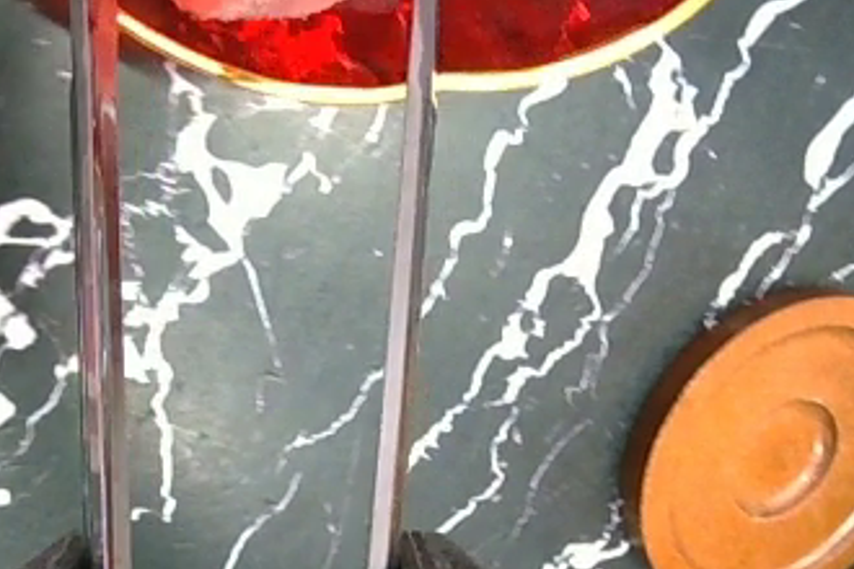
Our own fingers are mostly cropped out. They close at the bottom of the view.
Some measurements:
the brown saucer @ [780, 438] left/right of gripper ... right
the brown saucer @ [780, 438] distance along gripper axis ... 118 millimetres
